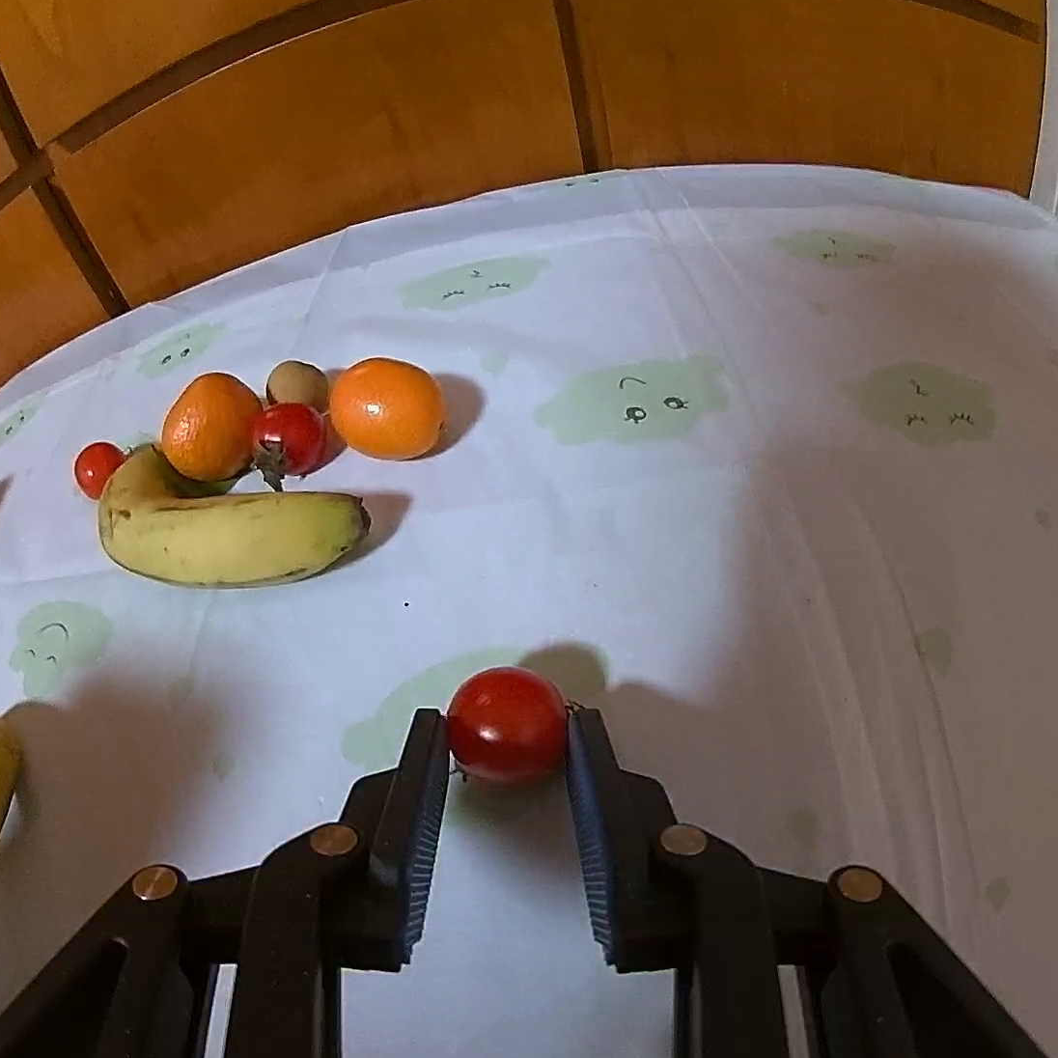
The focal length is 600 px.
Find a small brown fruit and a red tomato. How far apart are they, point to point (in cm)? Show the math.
Small brown fruit: at (297, 383), depth ≈ 21.2 cm
Red tomato: at (507, 737), depth ≈ 10.9 cm
Offset in the image plane ≈ 13.1 cm
Depth offset = 21.2 - 10.9 = 10.3 cm
Distance = √(offset in the image plane² + depth offset²) = √(13.1² + 10.3²) = 16.7 cm
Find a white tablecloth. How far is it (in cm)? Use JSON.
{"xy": [809, 523], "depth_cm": 15.2}
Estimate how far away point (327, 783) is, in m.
0.14
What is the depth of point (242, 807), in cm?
13.7
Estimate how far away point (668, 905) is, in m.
0.07
